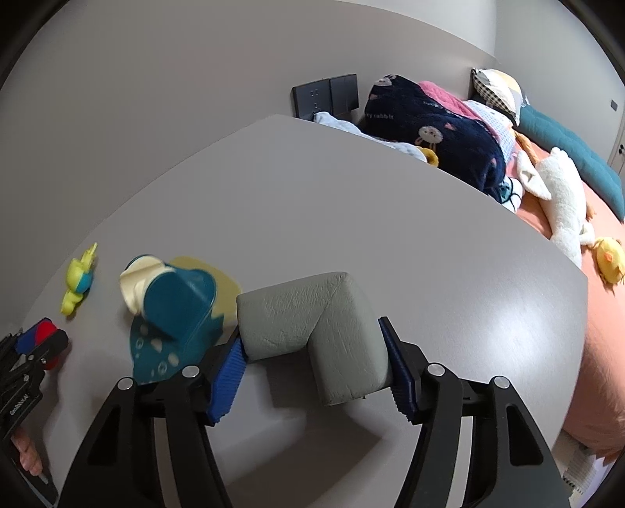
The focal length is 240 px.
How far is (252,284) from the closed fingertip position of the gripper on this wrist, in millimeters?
54

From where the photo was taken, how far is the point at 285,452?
9.4cm

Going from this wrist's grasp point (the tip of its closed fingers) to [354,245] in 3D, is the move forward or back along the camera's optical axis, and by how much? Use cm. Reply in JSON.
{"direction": "forward", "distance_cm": 3.7}

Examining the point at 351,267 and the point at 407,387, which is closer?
the point at 407,387

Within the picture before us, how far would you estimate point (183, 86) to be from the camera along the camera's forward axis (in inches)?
8.35

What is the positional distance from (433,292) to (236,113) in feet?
1.142

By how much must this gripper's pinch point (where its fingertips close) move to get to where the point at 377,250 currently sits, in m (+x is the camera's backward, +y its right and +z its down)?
(-0.033, 0.042, -0.045)

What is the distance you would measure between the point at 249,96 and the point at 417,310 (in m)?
0.361

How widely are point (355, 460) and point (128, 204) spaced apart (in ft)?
1.166

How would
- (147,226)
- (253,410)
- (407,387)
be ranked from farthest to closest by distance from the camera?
(147,226) → (253,410) → (407,387)

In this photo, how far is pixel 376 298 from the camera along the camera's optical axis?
141mm

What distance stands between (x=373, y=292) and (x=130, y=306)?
0.148 meters

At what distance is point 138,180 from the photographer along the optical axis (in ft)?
0.807

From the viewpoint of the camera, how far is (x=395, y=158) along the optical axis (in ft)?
0.755

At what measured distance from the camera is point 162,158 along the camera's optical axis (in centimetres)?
25.7

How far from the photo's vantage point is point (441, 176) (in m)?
0.207

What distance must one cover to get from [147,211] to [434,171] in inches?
12.51

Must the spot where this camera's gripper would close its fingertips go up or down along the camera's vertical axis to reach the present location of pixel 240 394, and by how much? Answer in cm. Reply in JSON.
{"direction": "down", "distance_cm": 3.6}

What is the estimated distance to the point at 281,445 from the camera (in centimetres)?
9.6

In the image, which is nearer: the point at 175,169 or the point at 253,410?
the point at 253,410

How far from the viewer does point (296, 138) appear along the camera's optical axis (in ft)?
0.900

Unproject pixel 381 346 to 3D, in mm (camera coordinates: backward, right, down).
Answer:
(-87, 26, 32)

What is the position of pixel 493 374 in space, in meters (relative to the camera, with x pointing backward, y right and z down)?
(-0.102, 0.108, 0.067)

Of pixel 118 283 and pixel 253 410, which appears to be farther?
pixel 118 283

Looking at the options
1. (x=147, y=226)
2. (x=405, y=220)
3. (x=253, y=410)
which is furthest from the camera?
(x=147, y=226)

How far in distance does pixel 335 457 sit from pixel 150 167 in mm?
362

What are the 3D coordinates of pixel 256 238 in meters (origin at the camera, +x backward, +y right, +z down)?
(-0.178, -0.044, -0.019)
